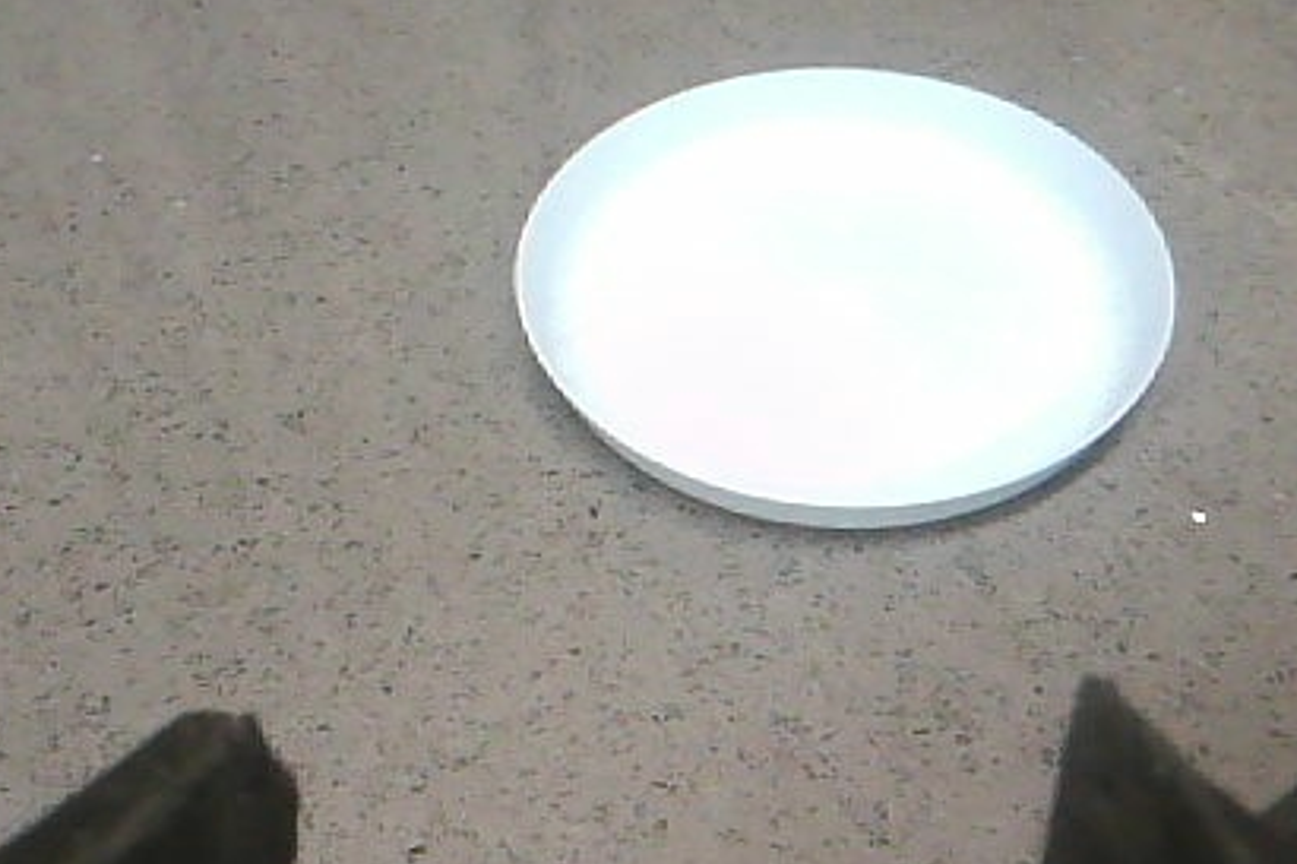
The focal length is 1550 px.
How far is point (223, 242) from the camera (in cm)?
47.7
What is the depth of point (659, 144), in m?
0.482
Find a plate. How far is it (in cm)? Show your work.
Location: (839, 299)
Endpoints: (520, 299), (1175, 299)
Apparent size = 1175 - 520 = 655 px
True size ≈ 17.9 cm
Distance from the camera = focal length × true size / apparent size = 1550 × 17.9 / 655 = 42.4 cm
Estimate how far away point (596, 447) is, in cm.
41.3
